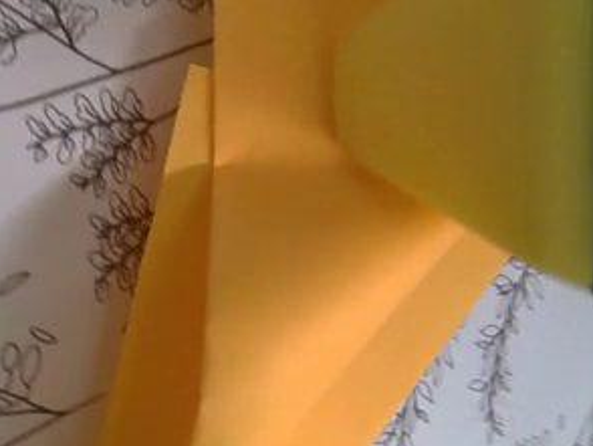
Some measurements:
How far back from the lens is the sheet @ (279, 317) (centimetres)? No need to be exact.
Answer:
10
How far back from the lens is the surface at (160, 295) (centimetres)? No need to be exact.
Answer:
10
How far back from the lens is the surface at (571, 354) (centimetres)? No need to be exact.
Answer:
19
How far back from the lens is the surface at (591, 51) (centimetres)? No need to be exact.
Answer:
8
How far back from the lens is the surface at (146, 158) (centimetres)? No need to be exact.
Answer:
11
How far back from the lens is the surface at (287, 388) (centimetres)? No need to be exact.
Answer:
11
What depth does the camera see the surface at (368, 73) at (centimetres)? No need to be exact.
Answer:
10
